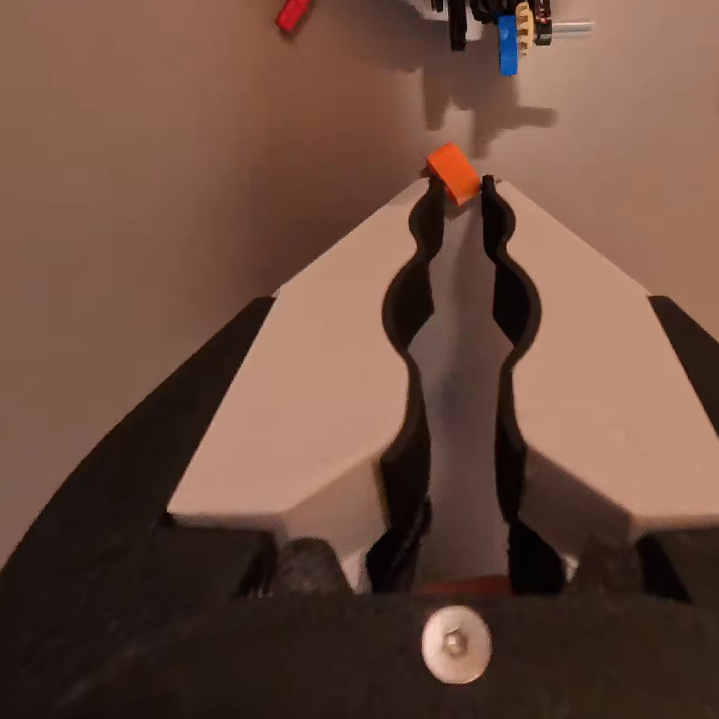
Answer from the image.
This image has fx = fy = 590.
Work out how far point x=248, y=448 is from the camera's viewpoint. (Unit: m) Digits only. 0.077
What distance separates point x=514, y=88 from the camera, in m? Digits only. 0.145
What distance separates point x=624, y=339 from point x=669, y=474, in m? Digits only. 0.022
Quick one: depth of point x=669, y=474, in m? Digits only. 0.066
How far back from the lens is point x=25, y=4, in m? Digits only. 0.153
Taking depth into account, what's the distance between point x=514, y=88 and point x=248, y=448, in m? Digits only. 0.121
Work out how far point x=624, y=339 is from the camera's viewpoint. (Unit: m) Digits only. 0.082
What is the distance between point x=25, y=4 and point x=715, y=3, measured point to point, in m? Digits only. 0.189
